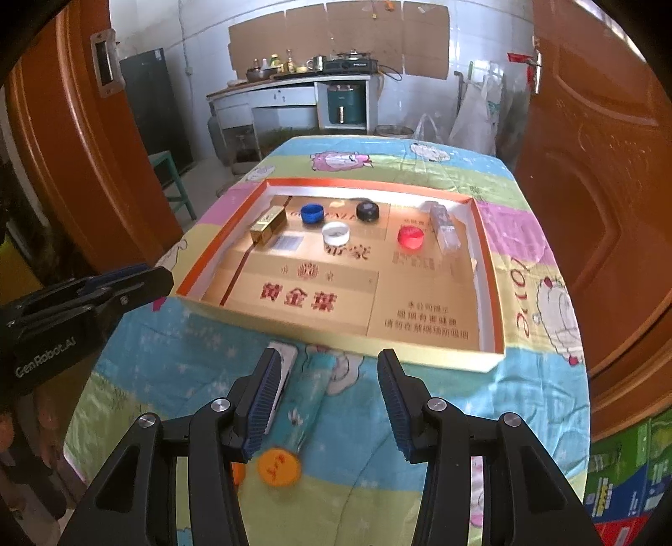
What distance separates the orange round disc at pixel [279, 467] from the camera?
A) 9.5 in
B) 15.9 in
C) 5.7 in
C
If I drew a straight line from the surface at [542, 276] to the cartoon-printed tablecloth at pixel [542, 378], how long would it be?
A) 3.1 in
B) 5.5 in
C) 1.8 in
B
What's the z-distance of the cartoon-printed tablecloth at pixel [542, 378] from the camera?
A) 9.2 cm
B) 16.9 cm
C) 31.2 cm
B
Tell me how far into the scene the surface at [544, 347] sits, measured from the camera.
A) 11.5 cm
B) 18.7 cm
B
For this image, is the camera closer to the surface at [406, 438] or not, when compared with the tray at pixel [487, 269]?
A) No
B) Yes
B
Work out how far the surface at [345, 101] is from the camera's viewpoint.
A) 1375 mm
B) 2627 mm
A
